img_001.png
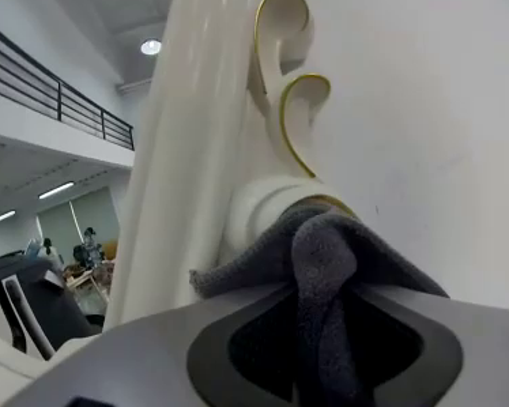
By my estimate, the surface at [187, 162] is 0.096 m from the camera.
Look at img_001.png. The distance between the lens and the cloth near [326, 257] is 0.087 m.
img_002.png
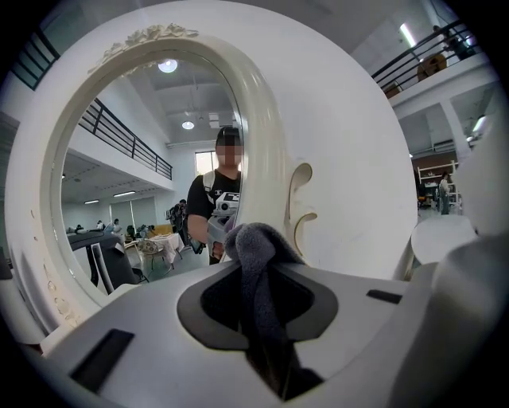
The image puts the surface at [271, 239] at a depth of 0.102 m.
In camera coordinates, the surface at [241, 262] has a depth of 0.093 m.
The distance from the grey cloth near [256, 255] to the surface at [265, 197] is 0.058 m.
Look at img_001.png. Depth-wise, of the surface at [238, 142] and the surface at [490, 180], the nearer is the surface at [238, 142].
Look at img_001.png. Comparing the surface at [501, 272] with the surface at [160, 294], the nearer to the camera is the surface at [160, 294].
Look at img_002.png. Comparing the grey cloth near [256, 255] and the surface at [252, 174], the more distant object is the surface at [252, 174].
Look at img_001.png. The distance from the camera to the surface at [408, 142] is 0.160 m.
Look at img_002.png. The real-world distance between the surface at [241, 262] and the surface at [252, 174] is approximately 0.084 m.
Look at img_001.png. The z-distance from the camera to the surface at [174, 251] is 0.099 m.
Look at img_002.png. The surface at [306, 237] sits 0.194 m from the camera.
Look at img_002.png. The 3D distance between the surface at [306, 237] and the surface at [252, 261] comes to 0.137 m.
